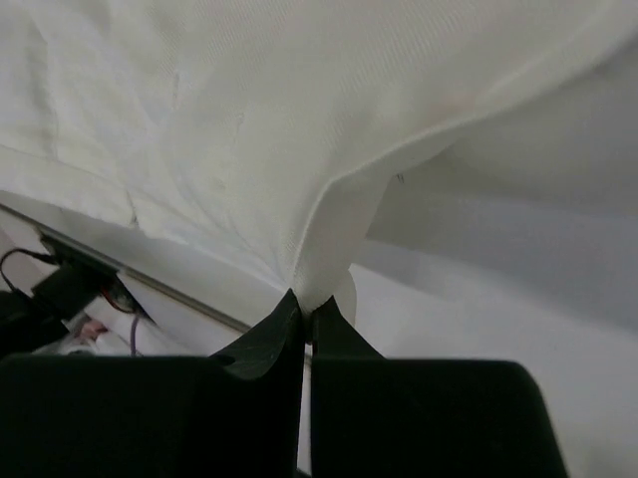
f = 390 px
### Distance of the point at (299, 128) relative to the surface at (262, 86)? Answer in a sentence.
The estimated distance from the point at (299, 128) to the surface at (262, 86) is 2.3 cm.

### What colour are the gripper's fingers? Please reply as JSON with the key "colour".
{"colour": "black"}

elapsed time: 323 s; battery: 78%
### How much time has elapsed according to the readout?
The elapsed time is 323 s.

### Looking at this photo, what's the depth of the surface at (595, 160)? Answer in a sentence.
From where the picture was taken, the surface at (595, 160) is about 11.4 cm away.

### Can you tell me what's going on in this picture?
A dark two-fingered gripper is pinching a piece of white cloth over a pale surface, with some dark items and cables off to the left.

